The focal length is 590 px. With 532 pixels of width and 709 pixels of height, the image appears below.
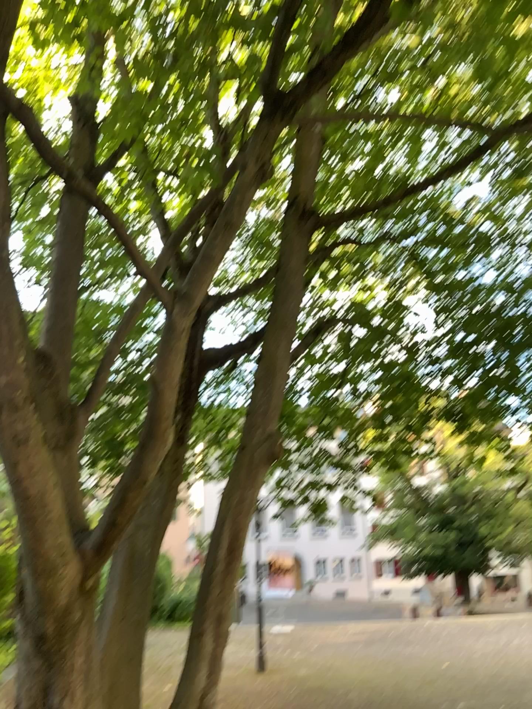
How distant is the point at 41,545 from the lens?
297 cm

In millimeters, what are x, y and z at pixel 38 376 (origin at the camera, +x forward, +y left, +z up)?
(2715, 1036, -136)

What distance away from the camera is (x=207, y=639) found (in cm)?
361

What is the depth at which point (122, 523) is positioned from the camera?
3092 mm

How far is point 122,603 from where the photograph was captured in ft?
11.4

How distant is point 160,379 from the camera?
2.84 meters

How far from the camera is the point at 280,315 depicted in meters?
3.98

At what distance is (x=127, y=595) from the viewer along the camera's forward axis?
3.53 meters

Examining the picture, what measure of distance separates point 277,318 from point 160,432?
1.39 m

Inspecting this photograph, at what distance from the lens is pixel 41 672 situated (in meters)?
3.26

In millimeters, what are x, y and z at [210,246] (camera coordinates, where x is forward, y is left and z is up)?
(2781, 255, 472)

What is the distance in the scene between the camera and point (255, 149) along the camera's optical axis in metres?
2.72

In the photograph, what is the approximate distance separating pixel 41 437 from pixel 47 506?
15.1 inches

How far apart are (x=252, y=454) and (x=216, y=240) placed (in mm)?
1560

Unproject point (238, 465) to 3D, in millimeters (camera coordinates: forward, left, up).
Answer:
(3777, 169, -755)
